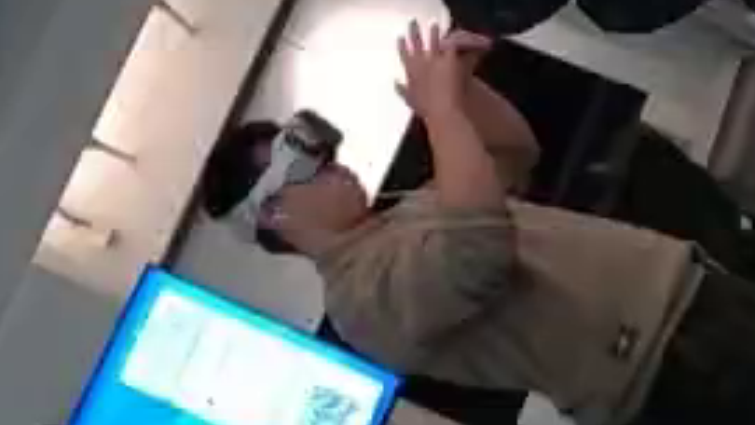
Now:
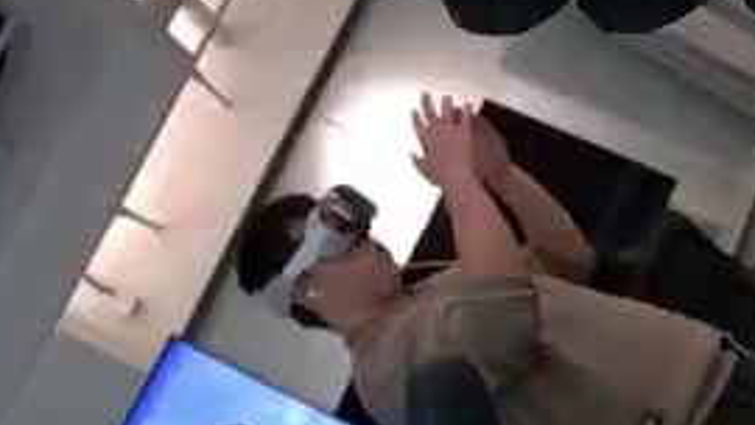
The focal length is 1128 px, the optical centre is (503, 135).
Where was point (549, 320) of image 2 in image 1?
[525, 244]
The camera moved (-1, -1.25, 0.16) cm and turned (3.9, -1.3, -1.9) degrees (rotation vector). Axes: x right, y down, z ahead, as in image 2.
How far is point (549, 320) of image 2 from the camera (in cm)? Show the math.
Same point in image 1: (525, 244)
Lens distortion: small
Without the rotation = (525, 244) rotated by (-3.9, 1.3, 1.9) degrees = (546, 323)
Parallax in x = 546 - 549 = -3 px, too small to triangulate
Estimated depth: about 137.8 cm
